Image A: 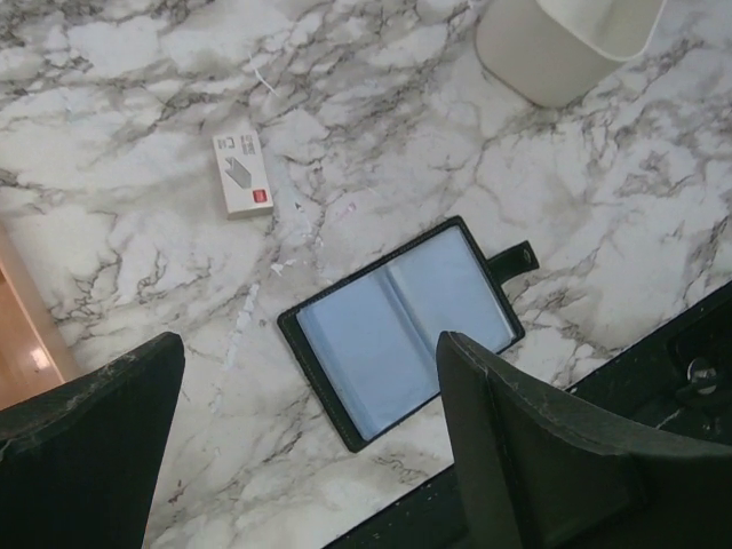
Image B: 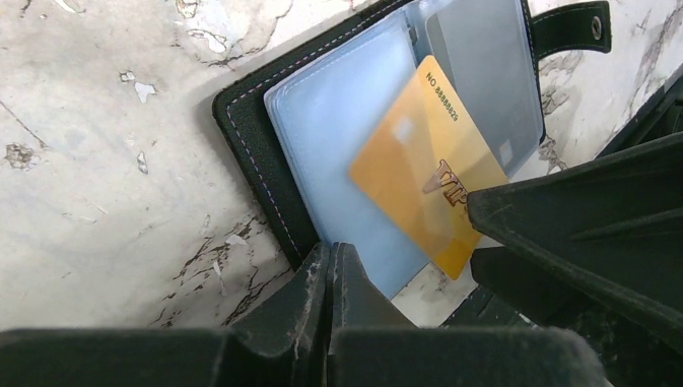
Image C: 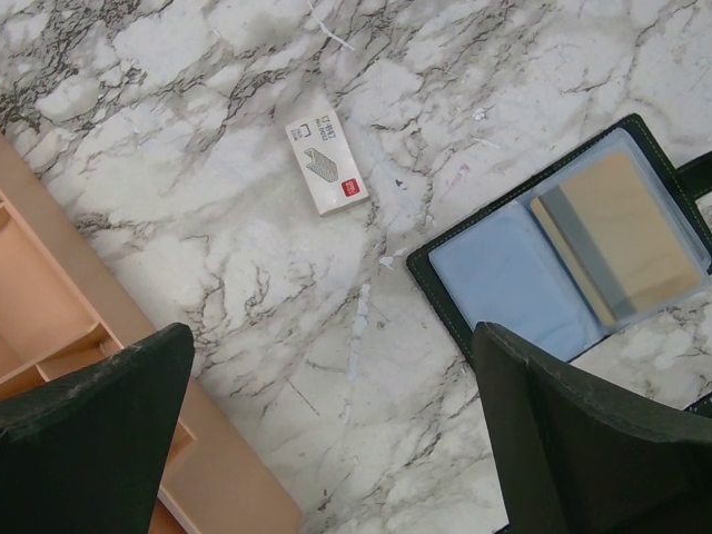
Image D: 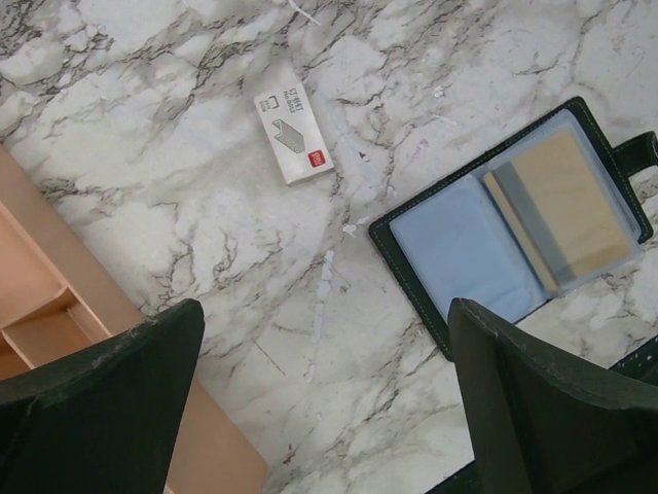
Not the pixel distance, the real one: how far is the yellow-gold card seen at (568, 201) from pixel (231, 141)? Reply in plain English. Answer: It comes to 20.5 cm.
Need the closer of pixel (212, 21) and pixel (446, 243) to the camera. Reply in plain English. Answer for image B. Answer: Closer: pixel (212, 21)
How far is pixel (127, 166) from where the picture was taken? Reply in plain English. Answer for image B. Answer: I'd estimate 11.2 cm.
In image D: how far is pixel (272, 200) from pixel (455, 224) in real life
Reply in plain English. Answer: Approximately 11.4 cm.
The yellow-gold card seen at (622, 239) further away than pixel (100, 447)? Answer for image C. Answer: Yes
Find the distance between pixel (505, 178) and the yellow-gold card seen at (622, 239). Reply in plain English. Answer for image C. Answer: approx 7.1 cm
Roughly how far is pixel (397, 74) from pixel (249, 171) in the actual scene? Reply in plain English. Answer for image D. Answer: Approximately 10.8 cm.
